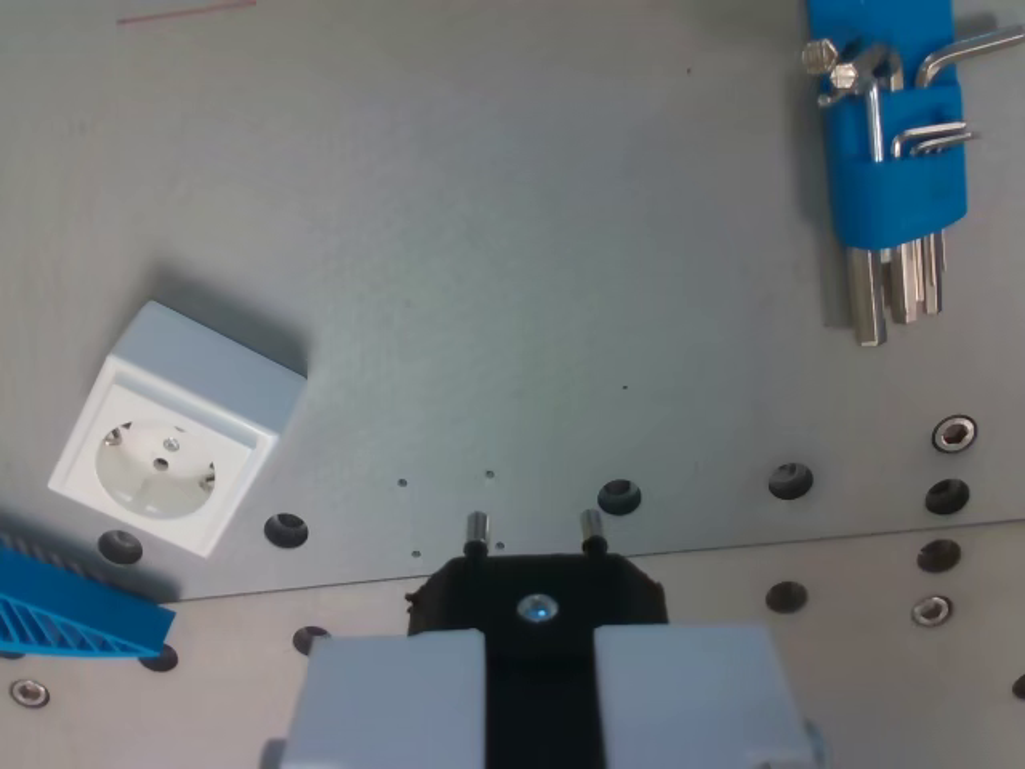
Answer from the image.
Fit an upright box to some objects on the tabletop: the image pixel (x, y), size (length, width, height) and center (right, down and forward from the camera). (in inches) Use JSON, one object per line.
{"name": "white power socket", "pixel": [178, 422], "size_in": [2.4, 2.4, 2.0], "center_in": [-4.6, 0.6, 14.0]}

